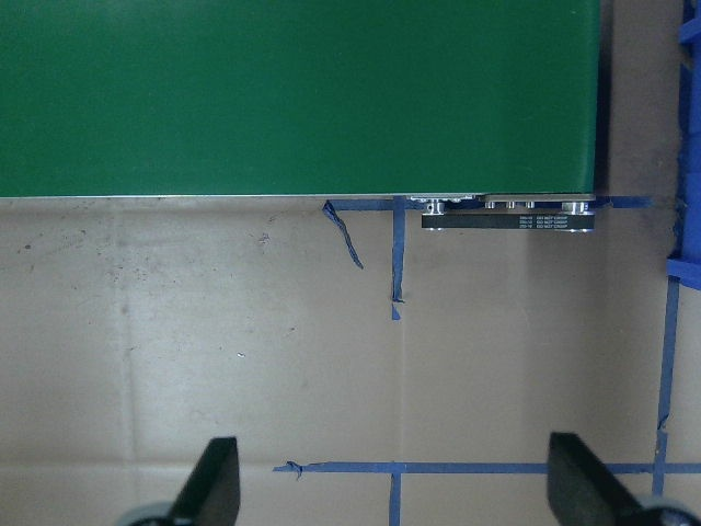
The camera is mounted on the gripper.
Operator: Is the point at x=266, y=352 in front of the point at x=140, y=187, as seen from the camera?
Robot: Nope
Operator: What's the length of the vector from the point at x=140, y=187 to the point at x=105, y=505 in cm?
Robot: 31.4
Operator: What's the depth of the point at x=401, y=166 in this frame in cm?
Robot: 36.8
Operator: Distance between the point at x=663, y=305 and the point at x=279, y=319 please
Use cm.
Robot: 33.6
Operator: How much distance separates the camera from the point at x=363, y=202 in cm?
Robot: 44.1
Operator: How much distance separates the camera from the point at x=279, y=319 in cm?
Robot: 45.5
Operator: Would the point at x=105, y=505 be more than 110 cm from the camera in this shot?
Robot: Nope
